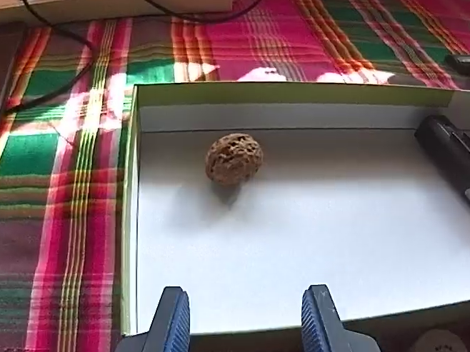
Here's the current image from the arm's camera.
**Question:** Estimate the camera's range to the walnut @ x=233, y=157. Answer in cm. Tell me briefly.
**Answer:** The camera sees the walnut @ x=233, y=157 at a depth of 21.8 cm.

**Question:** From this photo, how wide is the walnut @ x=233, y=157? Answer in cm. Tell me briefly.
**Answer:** From the image, the width of the walnut @ x=233, y=157 is estimated at 2.8 cm.

